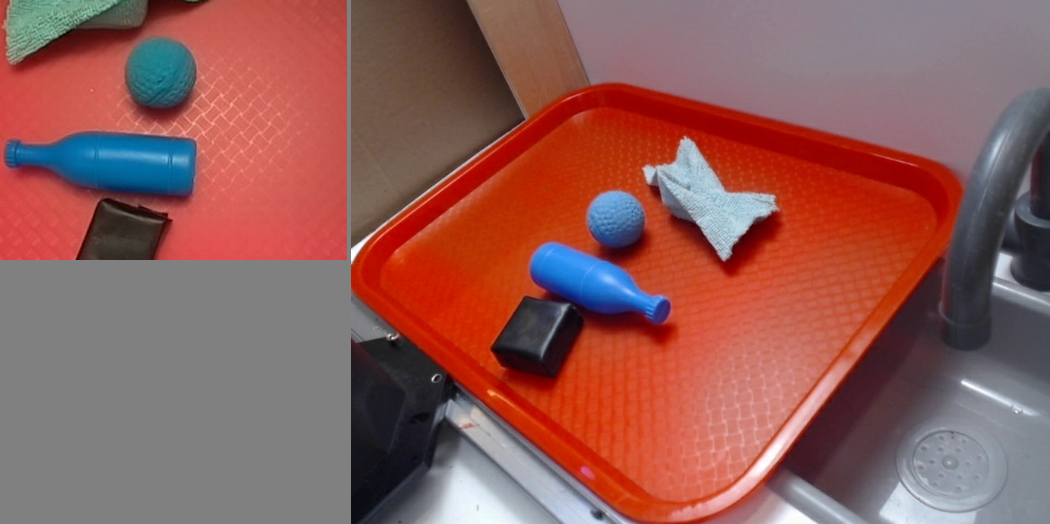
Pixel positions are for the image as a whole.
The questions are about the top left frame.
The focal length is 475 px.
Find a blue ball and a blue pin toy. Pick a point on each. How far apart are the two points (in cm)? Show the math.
Blue ball: pixel (158, 74), depth ≈ 25.9 cm
Blue pin toy: pixel (106, 161), depth ≈ 26.6 cm
Difference across the image ≈ 5.6 cm
Depth difference = 26.6 − 25.9 = 0.7 cm
Total distance = √(difference across the image² + depth difference²) = √(5.6² + 0.7²) = 5.6 cm
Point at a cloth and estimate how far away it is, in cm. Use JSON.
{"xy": [103, 0], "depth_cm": 27.6}
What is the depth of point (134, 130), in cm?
29.3
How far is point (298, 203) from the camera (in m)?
0.285
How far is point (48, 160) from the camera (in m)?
0.273
